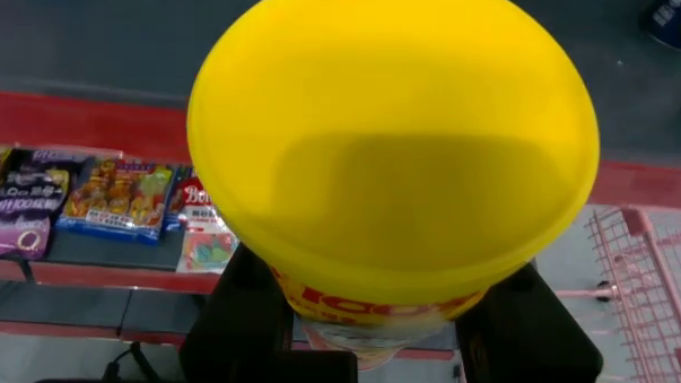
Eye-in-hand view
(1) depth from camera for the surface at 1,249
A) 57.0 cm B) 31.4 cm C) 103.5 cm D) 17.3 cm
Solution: A) 57.0 cm
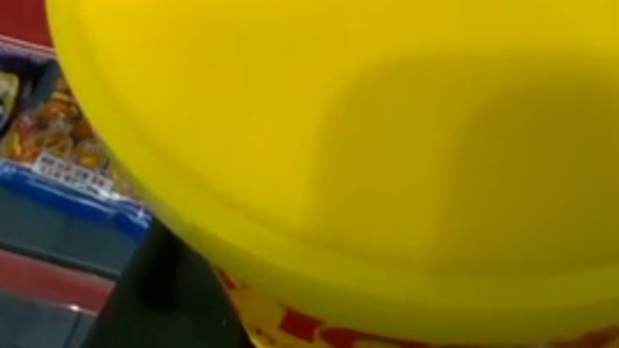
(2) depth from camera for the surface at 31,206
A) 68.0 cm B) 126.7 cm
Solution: A) 68.0 cm
